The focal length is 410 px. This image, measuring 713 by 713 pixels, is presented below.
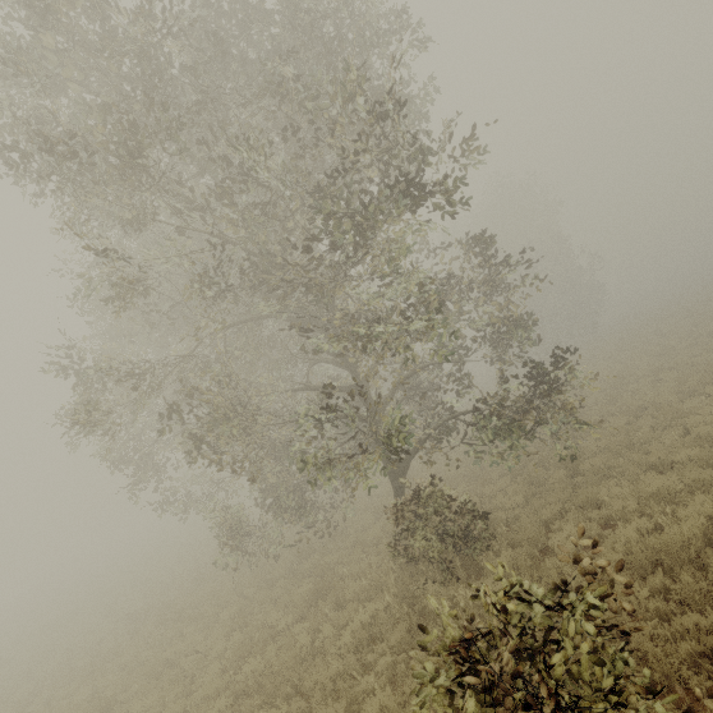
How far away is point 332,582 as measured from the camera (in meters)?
12.5

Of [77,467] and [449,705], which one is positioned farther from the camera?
[77,467]

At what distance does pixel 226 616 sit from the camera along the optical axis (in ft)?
43.5

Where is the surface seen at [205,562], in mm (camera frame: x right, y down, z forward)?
(-8516, 11656, 22617)

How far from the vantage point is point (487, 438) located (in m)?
10.1

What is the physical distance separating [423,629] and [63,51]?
11773mm

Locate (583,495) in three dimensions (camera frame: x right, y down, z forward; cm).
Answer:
(563, 346, 993)

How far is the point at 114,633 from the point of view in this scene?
55.9 ft

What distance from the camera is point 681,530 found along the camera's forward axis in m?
7.44

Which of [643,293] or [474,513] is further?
[643,293]

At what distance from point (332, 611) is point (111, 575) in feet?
99.2

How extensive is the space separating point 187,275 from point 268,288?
5.41 meters

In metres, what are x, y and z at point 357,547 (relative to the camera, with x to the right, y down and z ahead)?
(0.03, 6.53, 13.65)

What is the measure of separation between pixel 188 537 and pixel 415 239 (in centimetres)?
3107

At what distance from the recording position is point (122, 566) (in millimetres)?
34716

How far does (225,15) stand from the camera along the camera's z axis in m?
10.7

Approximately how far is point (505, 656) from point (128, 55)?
1077 centimetres

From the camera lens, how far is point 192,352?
13009mm

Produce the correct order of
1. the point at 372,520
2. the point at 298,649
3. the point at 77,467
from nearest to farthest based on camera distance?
the point at 298,649 → the point at 372,520 → the point at 77,467

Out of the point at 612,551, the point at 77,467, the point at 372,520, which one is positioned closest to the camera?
the point at 612,551

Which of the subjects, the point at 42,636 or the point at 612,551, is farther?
the point at 42,636
